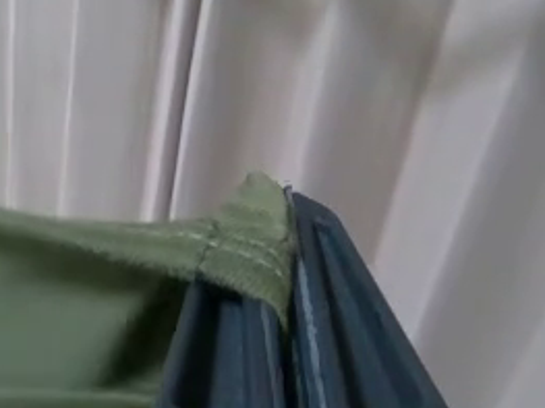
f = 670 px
(1) Report the depth value at the spot at (465, 315). Tell me briefly.
Solution: Close to 752 mm.
(2) From the viewpoint of this shot, is the spot at (115, 36) under 1000 mm away? True or false?
Solution: true
(3) depth from camera for the spot at (187, 30)
Tell me briefly.
Solution: Depth: 802 mm.
(4) Does the spot at (369, 177) lie beyond 500 mm of the camera? True or false?
Solution: true
(5) Along the viewing direction, how far away is the spot at (85, 50)? Tell me briefly.
Solution: Maybe 832 mm.
